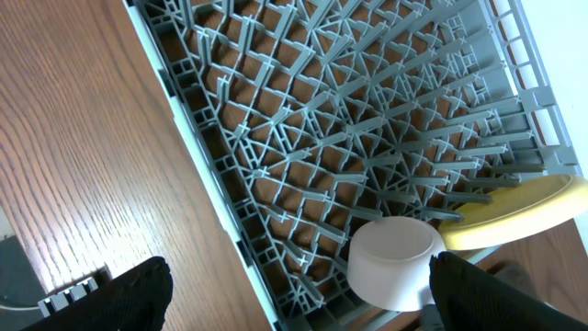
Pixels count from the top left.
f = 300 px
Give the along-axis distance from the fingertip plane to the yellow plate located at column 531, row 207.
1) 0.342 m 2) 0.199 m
2

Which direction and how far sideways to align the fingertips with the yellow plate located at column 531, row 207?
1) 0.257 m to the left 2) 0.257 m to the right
2

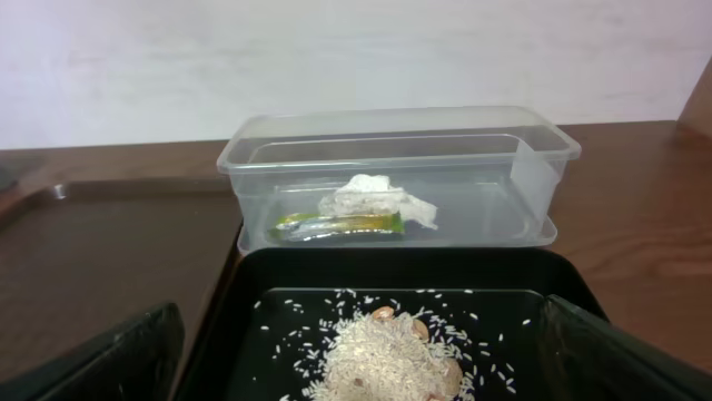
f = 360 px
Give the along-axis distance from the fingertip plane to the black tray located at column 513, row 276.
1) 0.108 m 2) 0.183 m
2

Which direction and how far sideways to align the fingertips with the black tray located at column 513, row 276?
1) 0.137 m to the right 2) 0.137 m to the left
1

